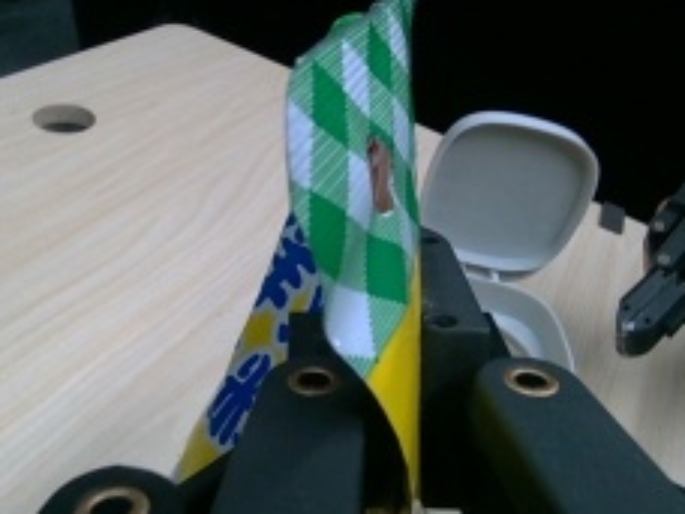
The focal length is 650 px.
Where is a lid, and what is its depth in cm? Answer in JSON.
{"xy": [512, 172], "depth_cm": 29.8}
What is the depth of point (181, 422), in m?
0.34
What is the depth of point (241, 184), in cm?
51.6
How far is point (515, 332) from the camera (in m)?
0.31
